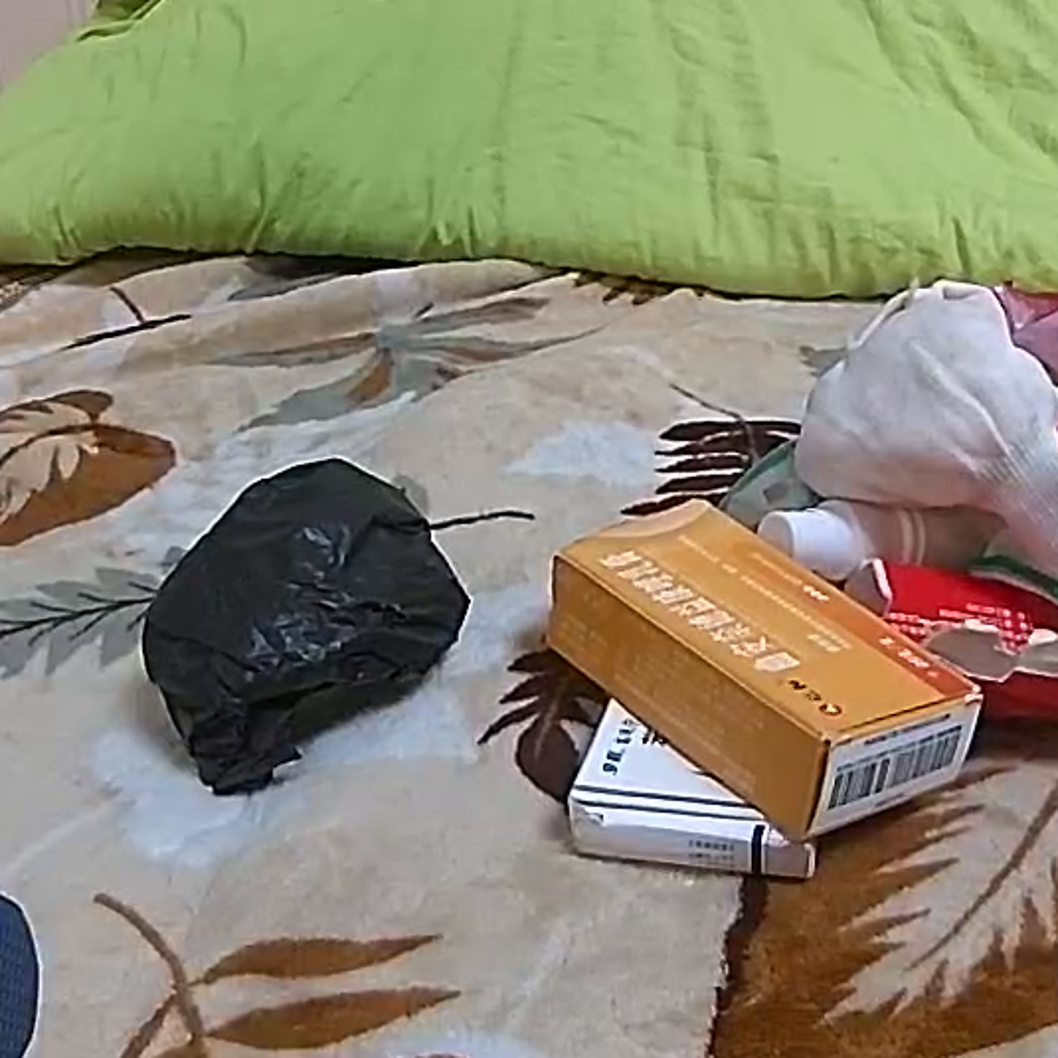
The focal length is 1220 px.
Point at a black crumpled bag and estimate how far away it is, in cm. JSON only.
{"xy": [293, 612], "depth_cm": 27.2}
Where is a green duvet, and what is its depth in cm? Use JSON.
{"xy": [817, 60], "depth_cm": 62.6}
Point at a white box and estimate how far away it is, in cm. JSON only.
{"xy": [685, 797], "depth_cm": 24.4}
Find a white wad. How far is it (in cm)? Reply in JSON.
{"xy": [930, 424], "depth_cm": 28.7}
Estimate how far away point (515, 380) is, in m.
0.437
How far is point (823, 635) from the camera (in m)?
0.256
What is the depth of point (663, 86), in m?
0.614
